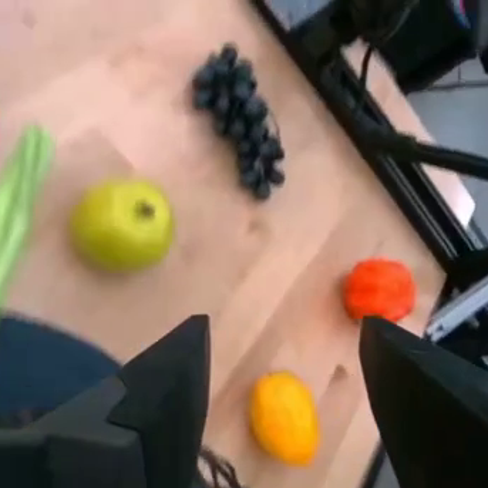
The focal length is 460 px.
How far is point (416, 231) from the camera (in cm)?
62.9
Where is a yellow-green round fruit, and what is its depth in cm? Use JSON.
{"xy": [121, 221], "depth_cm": 31.4}
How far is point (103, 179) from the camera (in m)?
0.38
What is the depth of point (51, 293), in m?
0.33
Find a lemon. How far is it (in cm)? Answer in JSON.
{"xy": [283, 407], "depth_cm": 37.1}
